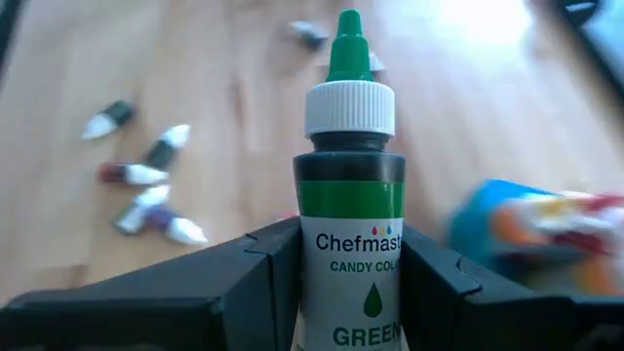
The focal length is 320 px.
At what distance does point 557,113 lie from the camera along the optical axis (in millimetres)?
406

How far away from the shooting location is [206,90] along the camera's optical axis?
13.14 inches

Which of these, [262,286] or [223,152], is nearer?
[262,286]

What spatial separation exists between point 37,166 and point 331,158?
310mm

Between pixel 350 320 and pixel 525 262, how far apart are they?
24.2cm

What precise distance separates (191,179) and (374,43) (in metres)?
0.282

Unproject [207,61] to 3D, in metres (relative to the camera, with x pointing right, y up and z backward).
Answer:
(-0.123, 0.126, -0.350)

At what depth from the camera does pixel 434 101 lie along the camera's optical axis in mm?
380

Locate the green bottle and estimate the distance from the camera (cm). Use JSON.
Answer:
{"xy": [348, 195], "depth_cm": 8.3}

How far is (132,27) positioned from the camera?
352mm

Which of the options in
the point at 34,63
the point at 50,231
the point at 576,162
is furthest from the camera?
the point at 576,162

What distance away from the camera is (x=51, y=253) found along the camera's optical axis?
0.245 m

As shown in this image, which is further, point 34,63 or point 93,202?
point 34,63

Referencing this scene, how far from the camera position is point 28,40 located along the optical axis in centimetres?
32.3

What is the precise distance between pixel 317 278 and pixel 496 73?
0.442 m

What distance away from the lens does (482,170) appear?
0.348 m

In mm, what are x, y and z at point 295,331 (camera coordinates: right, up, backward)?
(-6, -45, -91)

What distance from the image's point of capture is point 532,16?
489 millimetres
